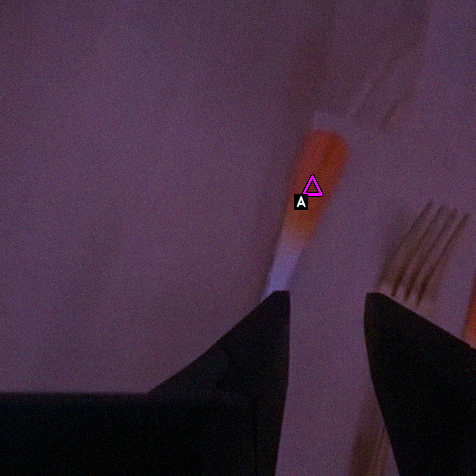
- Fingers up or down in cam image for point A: Up
